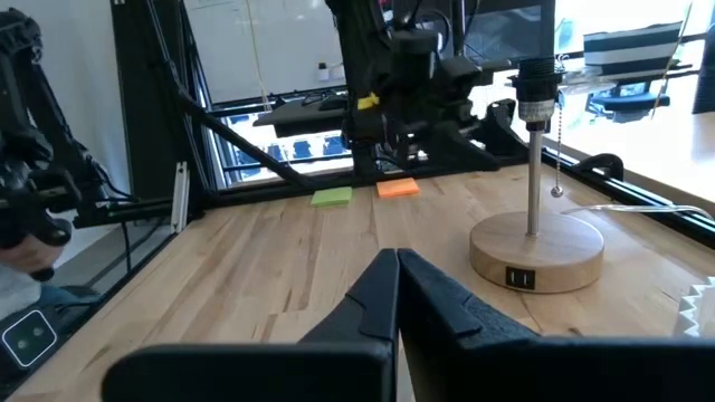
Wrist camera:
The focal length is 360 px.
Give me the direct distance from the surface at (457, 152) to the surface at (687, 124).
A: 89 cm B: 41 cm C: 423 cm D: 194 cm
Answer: A
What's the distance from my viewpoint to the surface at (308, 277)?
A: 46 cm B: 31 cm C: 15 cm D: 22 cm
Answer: A
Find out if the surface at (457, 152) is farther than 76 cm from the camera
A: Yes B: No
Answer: B
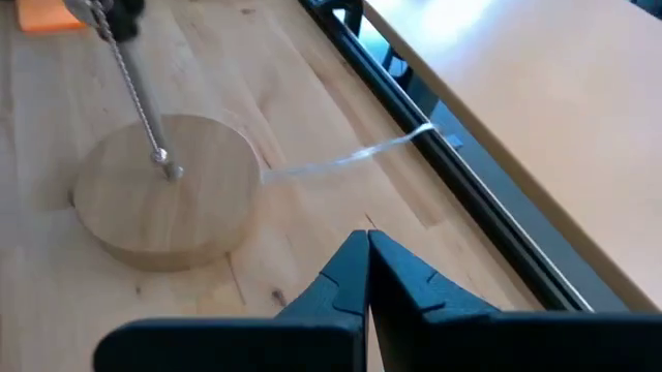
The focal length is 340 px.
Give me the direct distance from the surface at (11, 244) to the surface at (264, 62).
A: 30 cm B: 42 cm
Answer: A
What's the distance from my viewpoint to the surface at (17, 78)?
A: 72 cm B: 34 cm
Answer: B
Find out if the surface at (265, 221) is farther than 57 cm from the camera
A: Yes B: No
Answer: B
